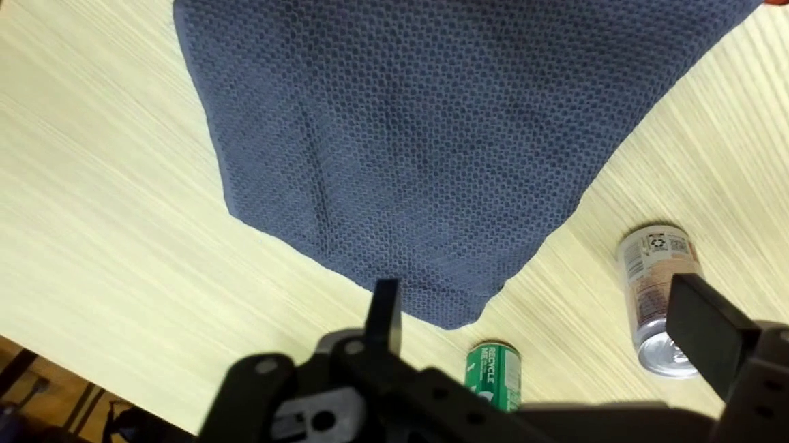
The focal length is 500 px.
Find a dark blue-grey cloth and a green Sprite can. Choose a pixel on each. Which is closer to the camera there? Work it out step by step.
Dark blue-grey cloth: at (423, 121), depth ≈ 31.3 cm
Green Sprite can: at (492, 379), depth ≈ 47.4 cm
Compare the depths: 31.3 < 47.4
Closer: dark blue-grey cloth
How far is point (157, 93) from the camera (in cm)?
37.4
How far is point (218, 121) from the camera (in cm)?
34.8
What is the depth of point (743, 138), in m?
0.331
